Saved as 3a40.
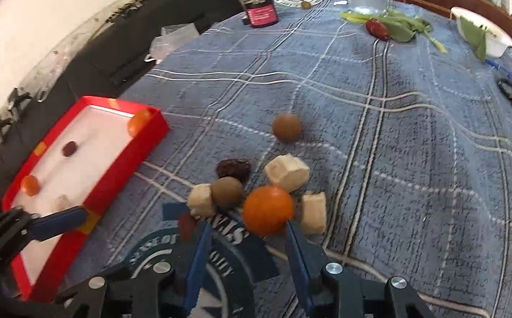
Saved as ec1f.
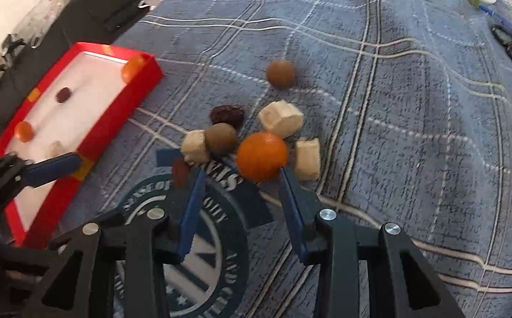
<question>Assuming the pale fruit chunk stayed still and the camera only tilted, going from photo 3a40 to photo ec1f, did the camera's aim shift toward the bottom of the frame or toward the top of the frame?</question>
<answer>Toward the bottom of the frame.</answer>
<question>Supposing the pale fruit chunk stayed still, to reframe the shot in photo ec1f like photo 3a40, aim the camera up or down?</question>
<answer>Up.</answer>
